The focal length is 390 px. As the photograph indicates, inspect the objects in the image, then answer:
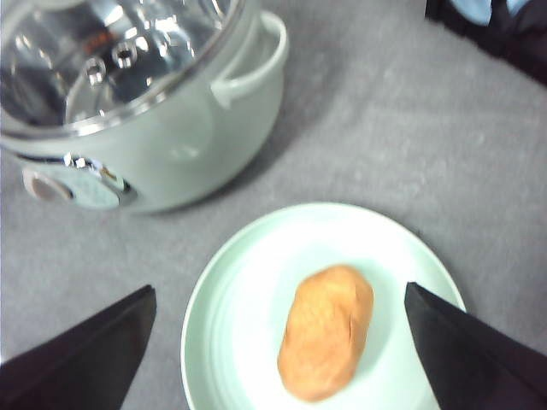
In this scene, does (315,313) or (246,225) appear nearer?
(315,313)

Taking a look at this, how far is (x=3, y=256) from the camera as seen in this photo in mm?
387

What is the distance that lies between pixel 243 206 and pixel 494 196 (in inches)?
8.29

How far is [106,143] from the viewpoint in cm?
25.9

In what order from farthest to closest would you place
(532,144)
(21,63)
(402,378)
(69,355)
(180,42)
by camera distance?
(180,42), (21,63), (532,144), (402,378), (69,355)

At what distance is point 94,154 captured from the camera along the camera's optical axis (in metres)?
0.27

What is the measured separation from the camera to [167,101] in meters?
0.25

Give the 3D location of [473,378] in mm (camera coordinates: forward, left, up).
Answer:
(89, -44, -40)

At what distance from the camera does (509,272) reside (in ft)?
0.93

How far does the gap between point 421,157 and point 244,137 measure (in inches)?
6.09

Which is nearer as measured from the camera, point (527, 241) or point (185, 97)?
point (185, 97)

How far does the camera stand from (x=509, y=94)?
13.66 inches

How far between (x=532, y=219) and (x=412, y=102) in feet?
0.47

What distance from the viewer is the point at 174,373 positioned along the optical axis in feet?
0.99

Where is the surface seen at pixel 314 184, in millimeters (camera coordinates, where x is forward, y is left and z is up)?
(350, -31, 18)

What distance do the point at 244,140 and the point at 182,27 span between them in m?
0.17

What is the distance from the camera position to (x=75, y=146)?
259mm

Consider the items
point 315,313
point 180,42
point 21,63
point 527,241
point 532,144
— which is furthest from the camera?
point 180,42

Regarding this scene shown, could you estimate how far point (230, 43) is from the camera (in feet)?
0.86

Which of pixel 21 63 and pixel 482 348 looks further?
pixel 21 63

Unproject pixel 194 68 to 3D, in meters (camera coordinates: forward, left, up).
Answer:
(0.251, 0.056, 0.088)

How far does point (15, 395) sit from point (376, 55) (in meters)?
0.41

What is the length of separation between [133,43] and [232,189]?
0.19m
